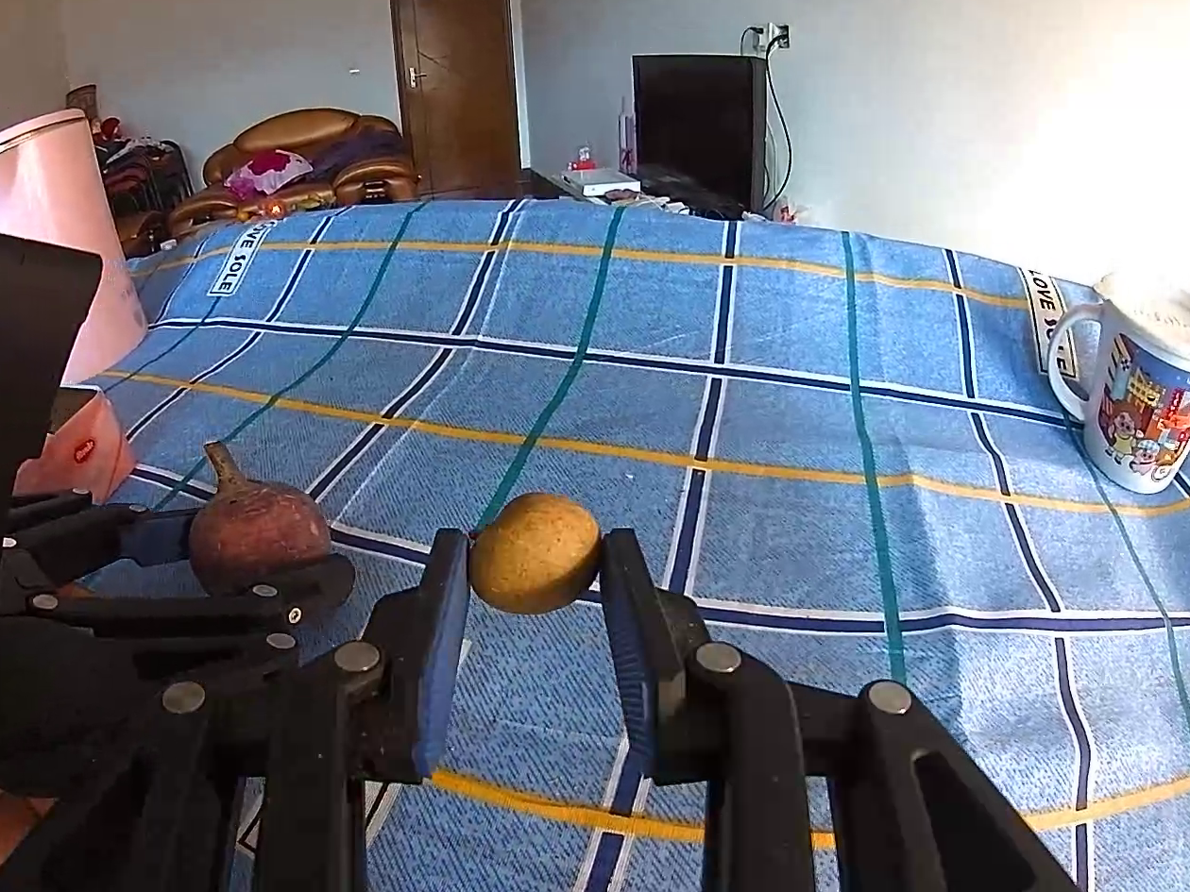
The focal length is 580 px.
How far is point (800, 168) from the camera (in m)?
1.43
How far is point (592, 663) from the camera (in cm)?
16.8
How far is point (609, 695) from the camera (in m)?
0.16
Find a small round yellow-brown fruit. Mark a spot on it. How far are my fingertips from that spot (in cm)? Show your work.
Where the fingertips would meet: at (534, 555), depth ≈ 12.9 cm
Small round yellow-brown fruit: at (535, 557), depth ≈ 10.9 cm
Forward = object depth − fingertip depth = 10.9 − 12.9 = -2.0 cm
Right of the fingertips ≈ 0.0 cm
Down from the fingertips ≈ -0.5 cm
Total distance = √(forward² + right² + down²) = √((-2.0)² + 0.0² + (-0.5)²) = 2.1 cm
